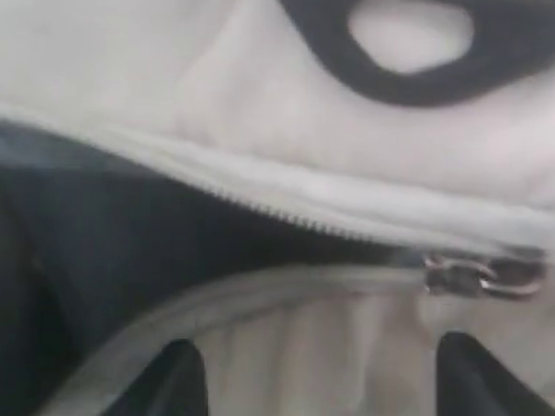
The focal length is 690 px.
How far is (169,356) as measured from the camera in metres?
0.111

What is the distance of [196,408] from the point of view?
111 mm

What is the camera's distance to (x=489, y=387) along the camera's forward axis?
0.308 feet

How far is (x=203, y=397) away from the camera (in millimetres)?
115

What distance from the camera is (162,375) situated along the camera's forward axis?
0.104 metres

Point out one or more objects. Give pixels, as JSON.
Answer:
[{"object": "black D-ring", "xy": [429, 28]}]

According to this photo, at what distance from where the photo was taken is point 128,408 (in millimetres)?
95

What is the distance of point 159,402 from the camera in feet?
0.315

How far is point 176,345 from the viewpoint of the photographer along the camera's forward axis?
0.117 metres
